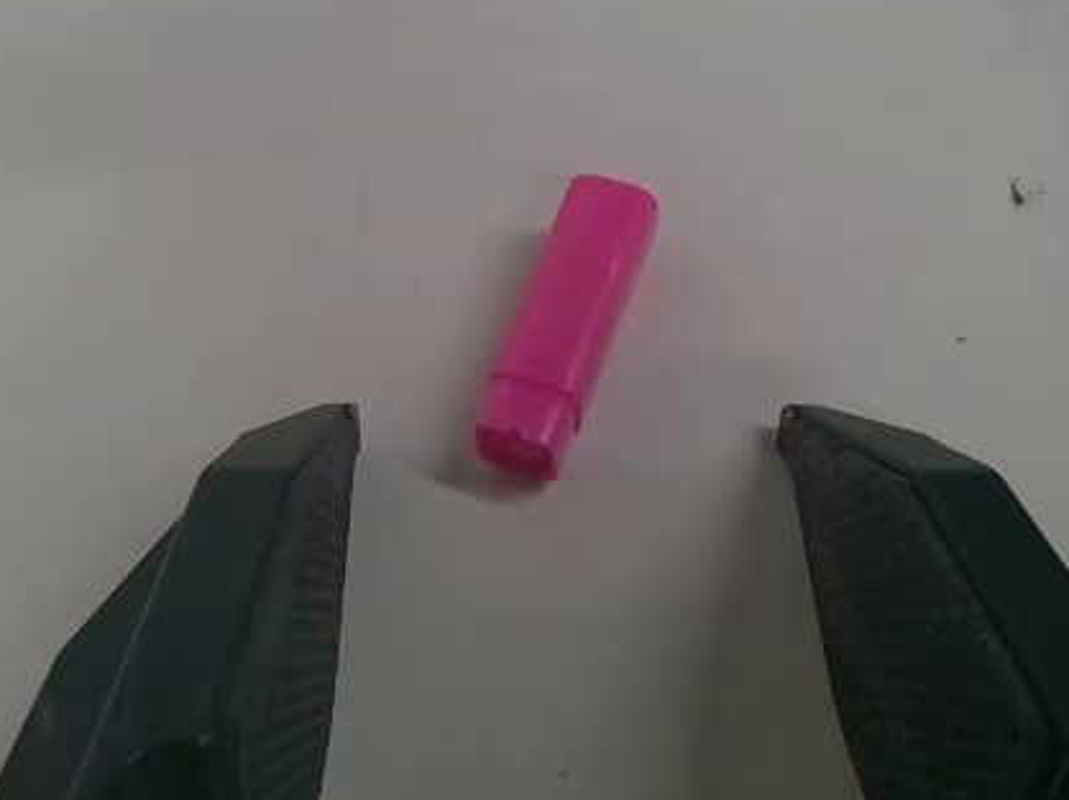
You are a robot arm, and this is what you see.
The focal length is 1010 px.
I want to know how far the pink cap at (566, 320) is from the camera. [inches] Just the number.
3.9

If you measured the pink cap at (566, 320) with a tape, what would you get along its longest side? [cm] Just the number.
3.4

